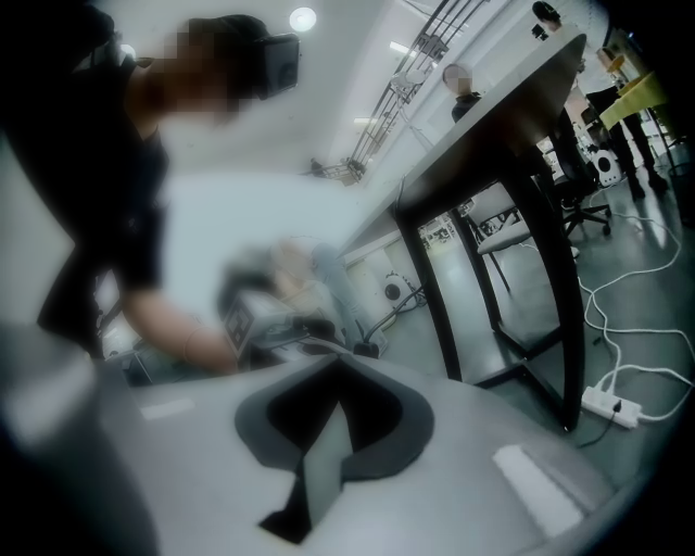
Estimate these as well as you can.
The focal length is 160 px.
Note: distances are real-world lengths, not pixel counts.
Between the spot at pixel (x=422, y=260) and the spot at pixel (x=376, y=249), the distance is 126 centimeters.
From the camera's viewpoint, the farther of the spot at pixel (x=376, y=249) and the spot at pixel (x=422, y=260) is the spot at pixel (x=376, y=249).
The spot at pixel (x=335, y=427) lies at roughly 73 centimeters from the camera.
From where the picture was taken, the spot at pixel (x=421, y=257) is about 46 centimeters away.
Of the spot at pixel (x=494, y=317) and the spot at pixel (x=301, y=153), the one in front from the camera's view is the spot at pixel (x=494, y=317).
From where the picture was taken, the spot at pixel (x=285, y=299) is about 144 centimeters away.
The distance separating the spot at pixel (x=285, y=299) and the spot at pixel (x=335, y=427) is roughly 107 centimeters.
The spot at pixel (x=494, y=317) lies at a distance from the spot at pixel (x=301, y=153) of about 774 centimeters.
